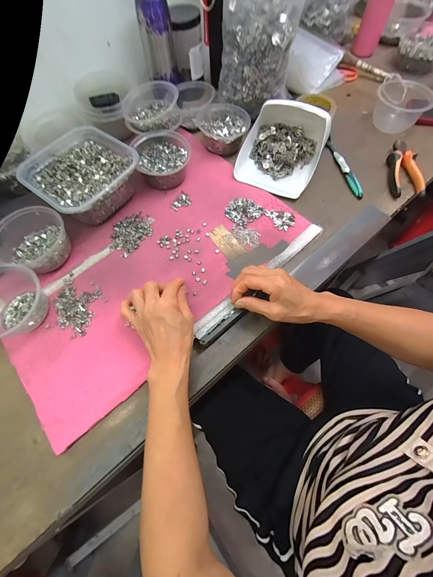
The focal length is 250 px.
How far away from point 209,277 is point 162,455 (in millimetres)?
254

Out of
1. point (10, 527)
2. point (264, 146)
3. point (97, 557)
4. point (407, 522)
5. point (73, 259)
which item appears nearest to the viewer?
point (407, 522)

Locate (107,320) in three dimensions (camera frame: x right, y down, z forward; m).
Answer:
(-0.173, 0.051, 0.399)

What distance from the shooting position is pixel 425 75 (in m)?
0.684

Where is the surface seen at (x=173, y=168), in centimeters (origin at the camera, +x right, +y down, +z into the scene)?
(-8.1, -22.9, 47.9)

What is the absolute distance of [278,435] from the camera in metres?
0.475

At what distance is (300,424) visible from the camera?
19.72 inches

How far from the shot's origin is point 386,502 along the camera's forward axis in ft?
0.684

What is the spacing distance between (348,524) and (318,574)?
43 mm

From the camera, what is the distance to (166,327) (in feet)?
1.060

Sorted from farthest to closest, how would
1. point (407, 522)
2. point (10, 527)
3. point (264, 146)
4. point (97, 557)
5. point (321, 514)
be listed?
point (97, 557) > point (264, 146) > point (10, 527) > point (321, 514) > point (407, 522)

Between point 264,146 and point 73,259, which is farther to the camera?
point 264,146

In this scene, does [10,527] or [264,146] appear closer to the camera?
[10,527]

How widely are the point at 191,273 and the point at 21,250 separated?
0.296m

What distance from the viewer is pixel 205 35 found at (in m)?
0.587

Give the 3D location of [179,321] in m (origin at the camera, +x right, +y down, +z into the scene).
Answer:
(-0.048, 0.044, 0.329)

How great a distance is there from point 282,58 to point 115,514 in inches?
46.76

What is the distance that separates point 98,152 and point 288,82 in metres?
0.479

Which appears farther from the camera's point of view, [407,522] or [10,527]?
[10,527]

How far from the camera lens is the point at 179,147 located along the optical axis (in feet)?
1.642

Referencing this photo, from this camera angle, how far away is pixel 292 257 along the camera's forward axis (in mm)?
441

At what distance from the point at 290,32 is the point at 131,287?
0.536m

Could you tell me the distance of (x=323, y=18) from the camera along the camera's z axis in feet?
2.171
